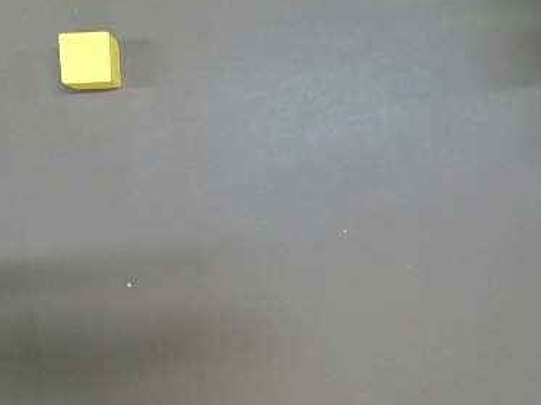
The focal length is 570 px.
Before I do anything, I need to know how wide the yellow block near [91, 61] is.

5.9 centimeters.

